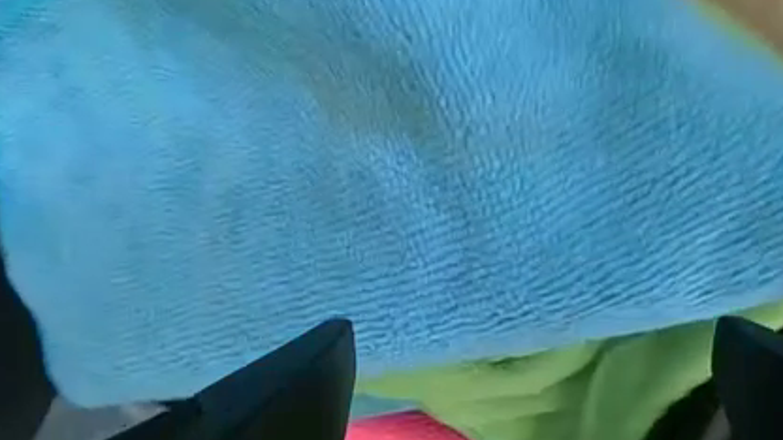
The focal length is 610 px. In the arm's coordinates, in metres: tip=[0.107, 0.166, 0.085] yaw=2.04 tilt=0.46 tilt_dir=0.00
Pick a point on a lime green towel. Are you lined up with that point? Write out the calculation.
Lime green towel: pixel (558, 408)
Going straight down, the gripper lands at: (561, 244)
Offset right in the image ≈ 0.005 m
Offset up in the image ≈ -0.079 m
Image right, in the arm's axes = (cos(yaw), sin(yaw)) = (cos(2.04), sin(2.04)) = (-0.452, 0.892)
Image up, in the arm's axes = (-sin(yaw), cos(yaw)) = (-0.892, -0.452)
Move = offset right · image right + offset up · image up = 0.005 · (-0.452, 0.892) + (-0.079) · (-0.892, -0.452) = (0.068, 0.040) m
Target = tip + move = (0.107, 0.166) + (0.068, 0.040) = (0.175, 0.206) m
Distance to move = √(0.068² + 0.040²) = 0.079 m
Lined up (within 0.02 m)? 0.079 ≥ 0.02, so no
